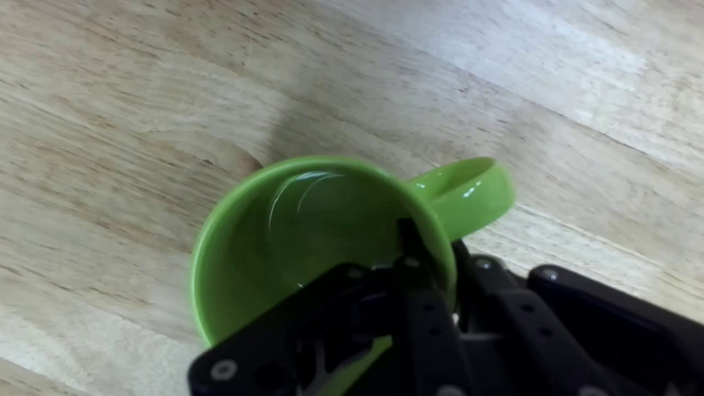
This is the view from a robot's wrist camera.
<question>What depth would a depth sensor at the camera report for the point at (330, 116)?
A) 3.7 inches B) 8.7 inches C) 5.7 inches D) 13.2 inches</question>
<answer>B)</answer>
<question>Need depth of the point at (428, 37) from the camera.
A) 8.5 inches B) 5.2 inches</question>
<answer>A)</answer>
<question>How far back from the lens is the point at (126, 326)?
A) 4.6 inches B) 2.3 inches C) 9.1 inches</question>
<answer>C)</answer>
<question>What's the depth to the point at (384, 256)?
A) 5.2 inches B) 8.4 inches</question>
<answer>B)</answer>
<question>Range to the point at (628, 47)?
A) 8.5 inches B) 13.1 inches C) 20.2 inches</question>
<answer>A)</answer>
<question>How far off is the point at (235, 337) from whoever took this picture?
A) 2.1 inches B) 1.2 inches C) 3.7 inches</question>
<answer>C)</answer>
